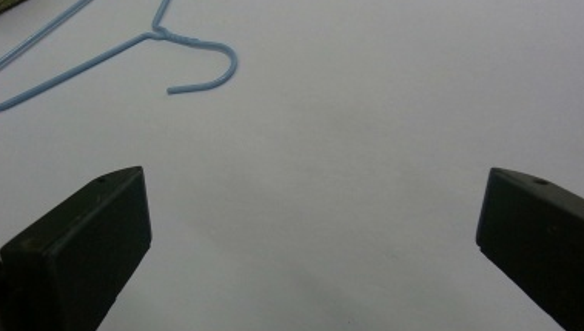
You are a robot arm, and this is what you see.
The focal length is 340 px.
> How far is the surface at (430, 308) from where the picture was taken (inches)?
Approximately 6.3 in
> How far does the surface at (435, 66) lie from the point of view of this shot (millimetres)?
Approximately 244 mm
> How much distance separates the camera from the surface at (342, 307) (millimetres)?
Approximately 163 mm
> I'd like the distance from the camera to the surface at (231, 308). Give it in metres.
Approximately 0.166 m
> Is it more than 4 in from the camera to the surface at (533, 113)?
Yes
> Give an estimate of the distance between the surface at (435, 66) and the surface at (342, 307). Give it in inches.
Approximately 7.1 in
